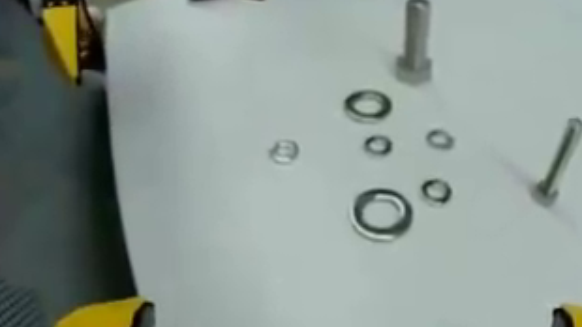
> Measure the width of the small silver washer seen at <372, 196> from the image.
about 34 mm
> What's the depth to the small silver washer seen at <372, 196>?
about 233 mm
> Find the real distance, not the image one, between the small silver washer seen at <372, 196> and the large bolt seen at <415, 68>.
about 126 mm
